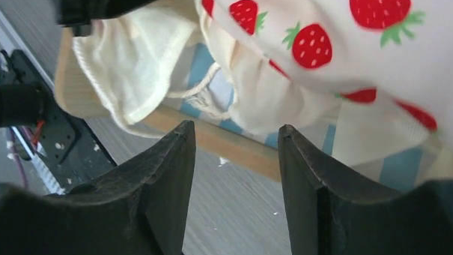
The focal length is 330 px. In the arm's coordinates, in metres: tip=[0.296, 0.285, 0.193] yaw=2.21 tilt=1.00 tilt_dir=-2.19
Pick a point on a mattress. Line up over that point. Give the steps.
Mattress: at (397, 172)
Spot straight below the gripper: (320, 117)
Error right in the image ~ 0.067 m
Error up in the image ~ -0.030 m
Image right, in the arm's axes = (cos(yaw), sin(yaw)) = (cos(2.21), sin(2.21)) = (-0.597, 0.803)
Image up, in the arm's axes = (-sin(yaw), cos(yaw)) = (-0.803, -0.597)
Move = error right * image right + error up * image up = 0.067 * (-0.597, 0.803) + (-0.030) * (-0.803, -0.597) = (-0.016, 0.072) m
New position = tip + move = (0.296, 0.285) + (-0.016, 0.072) = (0.280, 0.357) m
Distance to move = sqrt((-0.016)**2 + 0.072**2) = 0.074 m
Already lined up (within 0.02 m)? 0.074 >= 0.02, so no
